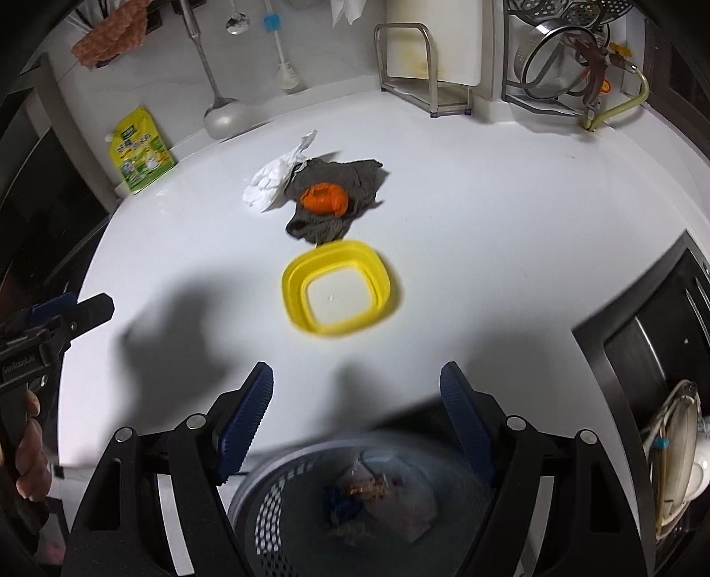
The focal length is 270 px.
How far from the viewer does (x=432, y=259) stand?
207 millimetres

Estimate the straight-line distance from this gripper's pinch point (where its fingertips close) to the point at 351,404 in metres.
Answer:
0.040

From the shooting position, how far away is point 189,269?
0.810ft

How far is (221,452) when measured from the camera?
2.50 inches

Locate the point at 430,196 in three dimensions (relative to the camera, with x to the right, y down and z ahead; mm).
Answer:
(73, -105, 247)

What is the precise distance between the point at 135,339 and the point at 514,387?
336mm

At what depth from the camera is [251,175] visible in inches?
12.84

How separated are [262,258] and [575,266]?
0.931 feet

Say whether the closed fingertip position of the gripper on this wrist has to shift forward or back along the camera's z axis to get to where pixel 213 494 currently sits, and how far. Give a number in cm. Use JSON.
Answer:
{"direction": "back", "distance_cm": 8.4}

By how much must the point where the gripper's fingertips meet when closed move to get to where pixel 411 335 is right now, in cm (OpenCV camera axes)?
(3.5, -1.5, 4.8)

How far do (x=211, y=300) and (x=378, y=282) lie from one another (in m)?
0.148

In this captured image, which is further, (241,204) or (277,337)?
(241,204)

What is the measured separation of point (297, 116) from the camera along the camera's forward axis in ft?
1.435

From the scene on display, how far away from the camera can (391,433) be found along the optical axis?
0.147 m

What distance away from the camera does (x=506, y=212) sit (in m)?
0.224

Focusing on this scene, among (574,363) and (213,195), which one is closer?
(574,363)

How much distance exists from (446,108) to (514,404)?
0.433m

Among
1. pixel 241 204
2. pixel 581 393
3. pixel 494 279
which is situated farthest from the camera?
pixel 241 204

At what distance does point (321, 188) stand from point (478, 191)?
0.515 ft

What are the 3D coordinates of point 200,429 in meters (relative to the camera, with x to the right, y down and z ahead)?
(-0.047, 0.039, 0.067)

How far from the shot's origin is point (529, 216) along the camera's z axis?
0.218m

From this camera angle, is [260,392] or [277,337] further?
[277,337]

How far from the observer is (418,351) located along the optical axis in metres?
0.171

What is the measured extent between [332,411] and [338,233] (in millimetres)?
143

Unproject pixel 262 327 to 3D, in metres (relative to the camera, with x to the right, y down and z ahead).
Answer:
(-0.071, 0.019, 0.197)

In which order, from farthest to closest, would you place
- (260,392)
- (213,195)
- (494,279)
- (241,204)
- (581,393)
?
(213,195)
(241,204)
(494,279)
(581,393)
(260,392)

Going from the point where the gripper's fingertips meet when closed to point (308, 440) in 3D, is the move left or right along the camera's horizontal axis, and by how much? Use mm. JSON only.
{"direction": "left", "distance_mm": 31}
